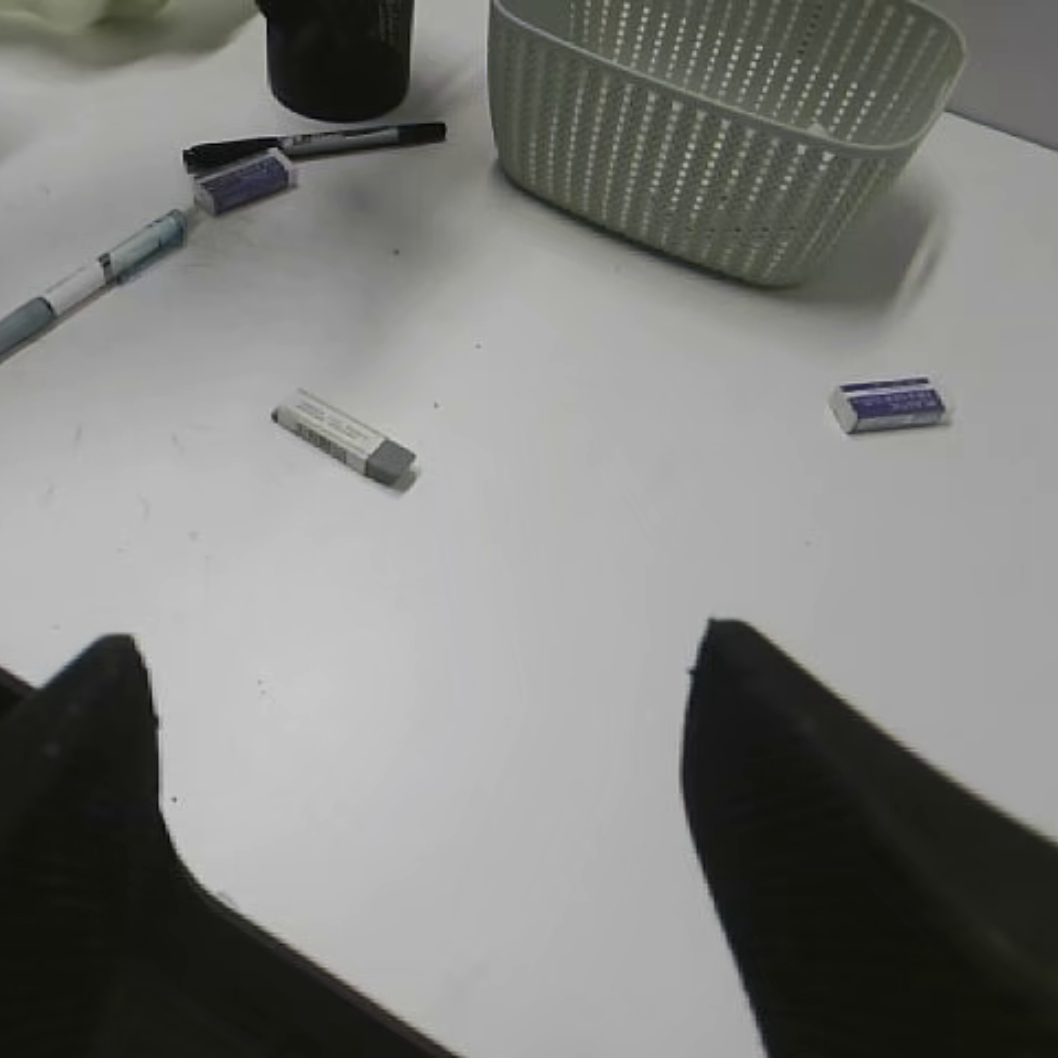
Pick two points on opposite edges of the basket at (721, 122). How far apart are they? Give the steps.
True span ≈ 18.9 cm
Opposite edges: (497, 145), (920, 145)
Span in the image = 920 − 497 = 423 px
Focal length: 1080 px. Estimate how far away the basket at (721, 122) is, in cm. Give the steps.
Distance = focal length × true span ÷ span in the image = 1080 × 18.9 ÷ 423 = 48.3 cm
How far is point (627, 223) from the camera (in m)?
0.512
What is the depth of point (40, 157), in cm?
52.4
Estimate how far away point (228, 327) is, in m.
0.465
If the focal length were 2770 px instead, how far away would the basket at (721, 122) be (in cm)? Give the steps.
Distance = focal length × true span ÷ span in the image = 2770 × 18.9 ÷ 423 = 123.8 cm
